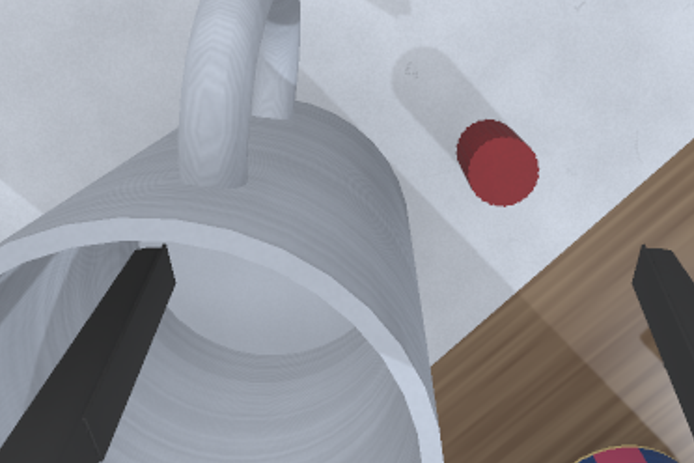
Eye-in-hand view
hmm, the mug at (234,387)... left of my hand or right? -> left
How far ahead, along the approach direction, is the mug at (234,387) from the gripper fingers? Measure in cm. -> 1.7
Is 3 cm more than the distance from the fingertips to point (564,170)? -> no
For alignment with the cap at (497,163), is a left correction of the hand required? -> no
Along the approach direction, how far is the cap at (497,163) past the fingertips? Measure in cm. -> 3.8
